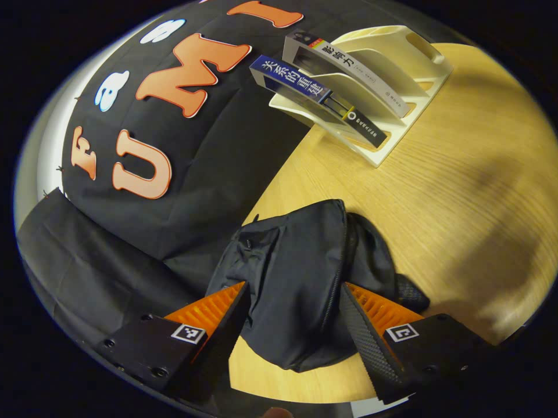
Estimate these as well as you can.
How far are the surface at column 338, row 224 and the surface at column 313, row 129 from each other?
About 20.6 inches
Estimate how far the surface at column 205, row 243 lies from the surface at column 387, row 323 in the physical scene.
About 37.2 inches
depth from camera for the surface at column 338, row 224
About 8.1 inches
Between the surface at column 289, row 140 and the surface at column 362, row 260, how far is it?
About 24.0 inches
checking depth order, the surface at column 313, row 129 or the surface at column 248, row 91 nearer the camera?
The surface at column 248, row 91
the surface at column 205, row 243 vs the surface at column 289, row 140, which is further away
The surface at column 205, row 243
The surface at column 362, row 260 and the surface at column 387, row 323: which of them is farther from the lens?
The surface at column 362, row 260
